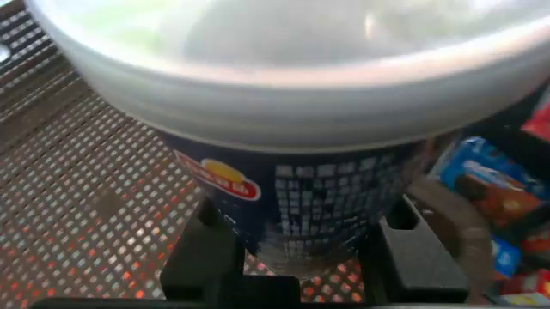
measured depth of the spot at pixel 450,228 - 19 centimetres
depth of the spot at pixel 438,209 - 19 centimetres
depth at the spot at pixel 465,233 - 18 centimetres
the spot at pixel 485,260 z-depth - 17 centimetres
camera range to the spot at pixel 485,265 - 17 centimetres
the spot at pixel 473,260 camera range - 17 centimetres
